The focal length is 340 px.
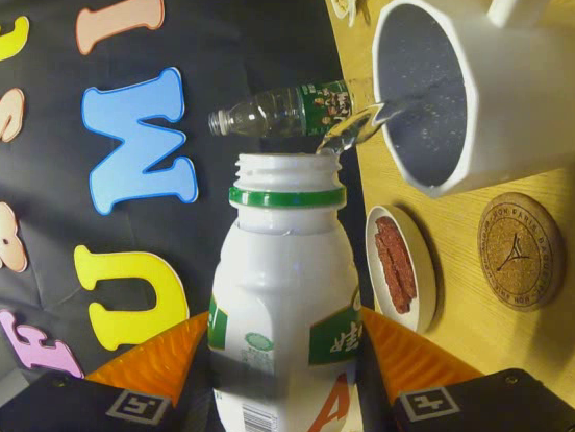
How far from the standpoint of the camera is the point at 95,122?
668 millimetres

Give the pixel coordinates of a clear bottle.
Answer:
(285,112)

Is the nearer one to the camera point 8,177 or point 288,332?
point 288,332

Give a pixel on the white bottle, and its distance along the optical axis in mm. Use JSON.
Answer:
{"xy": [282, 318], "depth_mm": 99}

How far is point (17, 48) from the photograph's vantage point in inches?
23.69

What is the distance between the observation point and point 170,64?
639 millimetres

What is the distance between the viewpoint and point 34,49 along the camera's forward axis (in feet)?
2.011

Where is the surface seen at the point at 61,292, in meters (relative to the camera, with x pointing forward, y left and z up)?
(0.735, 0.583, -0.250)

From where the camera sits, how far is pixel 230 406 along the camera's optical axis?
0.377 feet

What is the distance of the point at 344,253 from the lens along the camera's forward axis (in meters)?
0.109

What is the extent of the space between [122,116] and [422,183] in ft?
2.403

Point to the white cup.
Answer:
(499, 94)

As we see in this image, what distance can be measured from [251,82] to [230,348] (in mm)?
658

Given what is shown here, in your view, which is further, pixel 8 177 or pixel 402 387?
pixel 8 177

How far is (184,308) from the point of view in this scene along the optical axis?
28.74 inches

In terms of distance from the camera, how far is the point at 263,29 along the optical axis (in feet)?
2.046

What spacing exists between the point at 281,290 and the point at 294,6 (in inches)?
29.31

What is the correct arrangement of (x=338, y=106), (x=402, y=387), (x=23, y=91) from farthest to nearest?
(x=23, y=91) → (x=338, y=106) → (x=402, y=387)

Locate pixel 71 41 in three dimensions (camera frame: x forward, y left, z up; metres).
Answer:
(0.615, 0.546, 0.472)

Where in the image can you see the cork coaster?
(520, 250)

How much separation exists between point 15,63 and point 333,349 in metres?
1.049
